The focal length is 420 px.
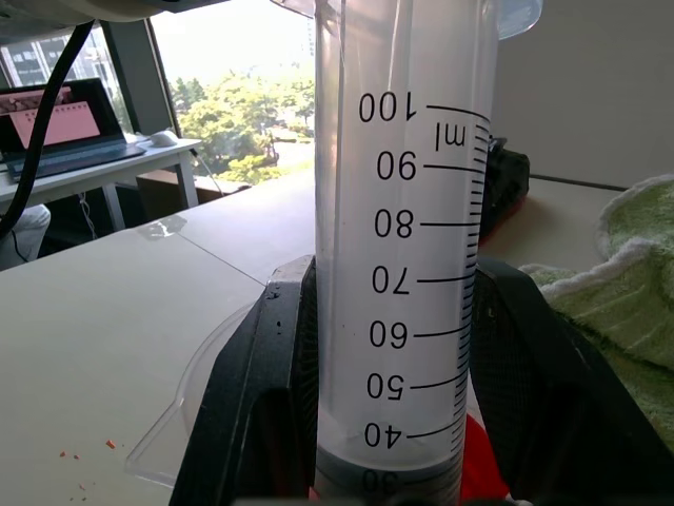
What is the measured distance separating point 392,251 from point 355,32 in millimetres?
37

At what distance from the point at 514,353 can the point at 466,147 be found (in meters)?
0.04

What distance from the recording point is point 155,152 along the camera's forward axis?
0.92 metres

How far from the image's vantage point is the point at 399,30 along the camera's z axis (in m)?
0.07

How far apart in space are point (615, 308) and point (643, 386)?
0.132ft

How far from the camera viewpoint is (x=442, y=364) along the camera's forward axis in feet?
0.25

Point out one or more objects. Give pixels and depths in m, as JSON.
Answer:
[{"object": "syringe barrel", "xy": [394, 264], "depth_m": 0.071}]

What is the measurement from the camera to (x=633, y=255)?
22.3 cm

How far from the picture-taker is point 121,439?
241mm

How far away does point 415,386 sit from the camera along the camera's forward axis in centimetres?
7.5

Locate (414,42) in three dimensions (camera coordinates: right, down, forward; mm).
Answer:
(13, -34, 66)

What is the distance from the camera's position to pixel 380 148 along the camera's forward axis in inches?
2.70

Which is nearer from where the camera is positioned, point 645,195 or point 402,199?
point 402,199

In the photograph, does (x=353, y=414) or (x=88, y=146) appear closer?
(x=353, y=414)

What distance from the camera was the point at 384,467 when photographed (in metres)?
0.08

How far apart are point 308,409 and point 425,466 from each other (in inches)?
1.10

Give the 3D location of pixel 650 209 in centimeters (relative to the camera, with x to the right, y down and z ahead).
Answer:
(26.8, -3.7, 34.9)

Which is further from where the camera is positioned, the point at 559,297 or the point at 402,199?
the point at 559,297
